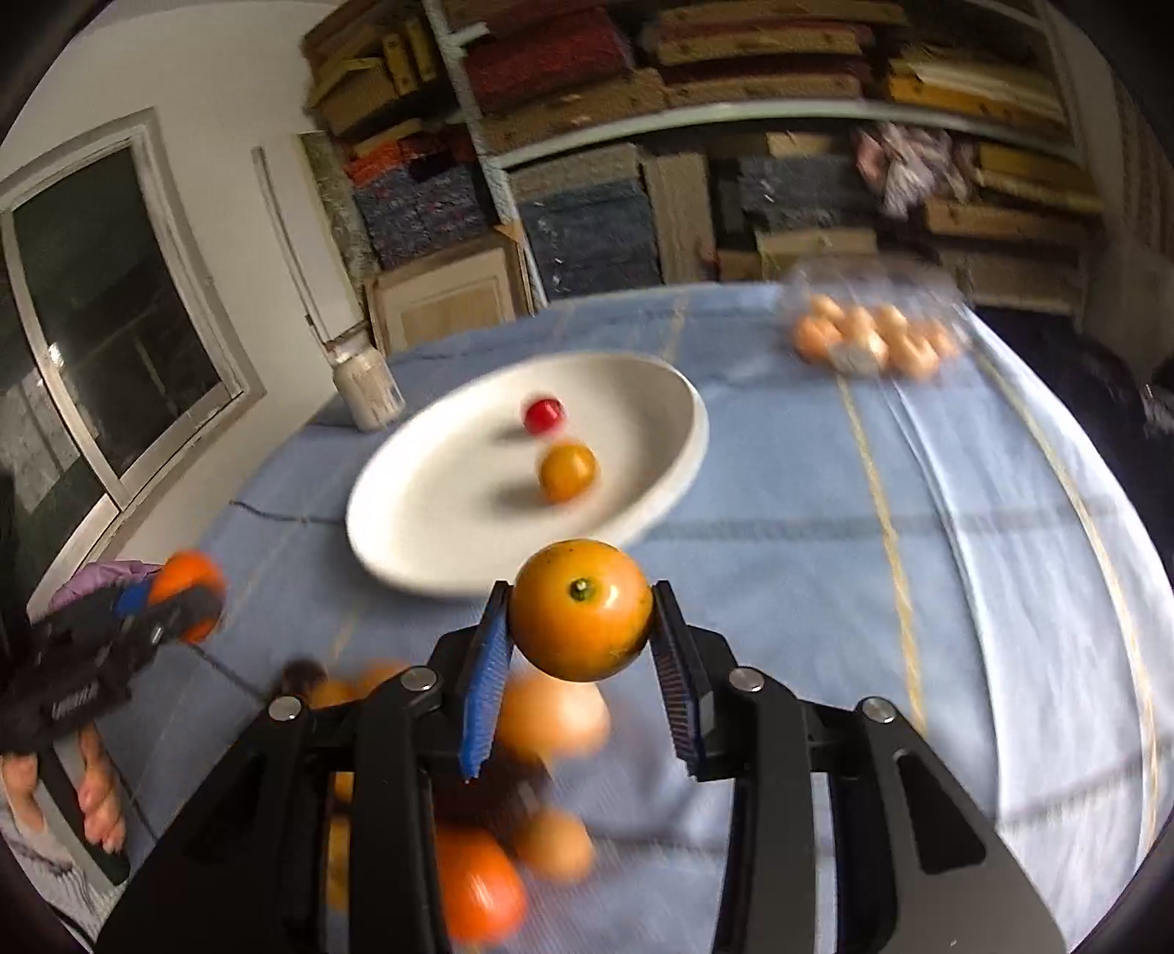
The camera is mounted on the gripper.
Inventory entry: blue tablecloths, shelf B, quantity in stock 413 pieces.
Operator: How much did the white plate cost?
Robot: Can't tell from the photo.
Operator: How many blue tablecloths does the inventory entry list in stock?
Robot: The entry lists 413 pieces in stock.
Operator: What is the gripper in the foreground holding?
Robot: It is holding a small, round orange fruit between its two jaws.
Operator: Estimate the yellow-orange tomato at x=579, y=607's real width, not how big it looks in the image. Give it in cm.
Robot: about 3.4cm
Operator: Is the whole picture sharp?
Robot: No, parts of it are blurry.
